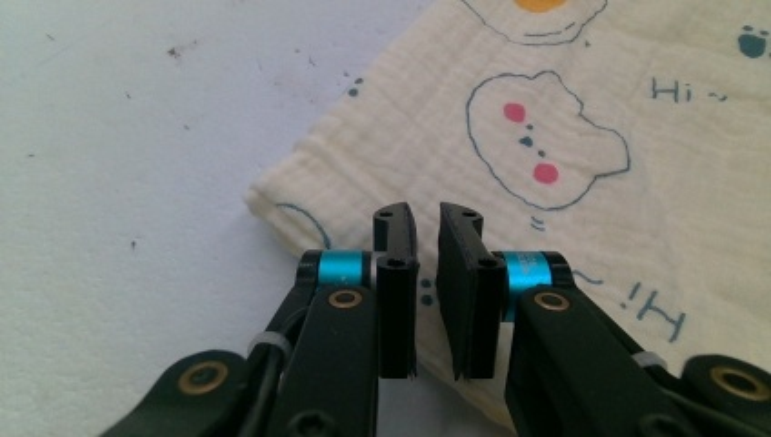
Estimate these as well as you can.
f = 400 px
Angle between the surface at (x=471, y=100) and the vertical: 87°
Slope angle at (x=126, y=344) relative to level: 0°
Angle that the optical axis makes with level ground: 63°
